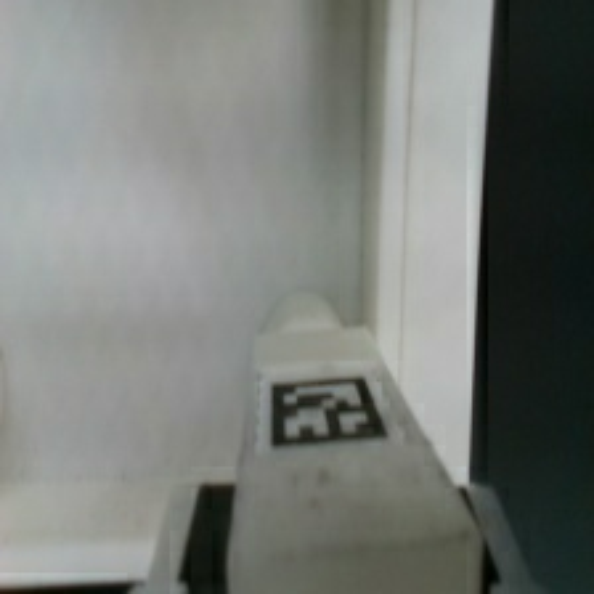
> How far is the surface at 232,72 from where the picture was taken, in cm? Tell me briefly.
The surface at 232,72 has a depth from the camera of 13.2 centimetres.
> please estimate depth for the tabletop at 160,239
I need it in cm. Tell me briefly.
The range from the camera to the tabletop at 160,239 is 13.6 centimetres.
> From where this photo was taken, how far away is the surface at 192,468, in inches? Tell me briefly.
The depth of the surface at 192,468 is 5.7 inches.
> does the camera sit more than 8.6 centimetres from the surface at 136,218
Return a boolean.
true
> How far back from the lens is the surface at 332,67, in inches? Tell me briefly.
In this image, the depth of the surface at 332,67 is roughly 5.3 inches.
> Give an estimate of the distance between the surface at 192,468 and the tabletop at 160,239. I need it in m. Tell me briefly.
Straight-line distance, the surface at 192,468 to the tabletop at 160,239: 0.045 metres.
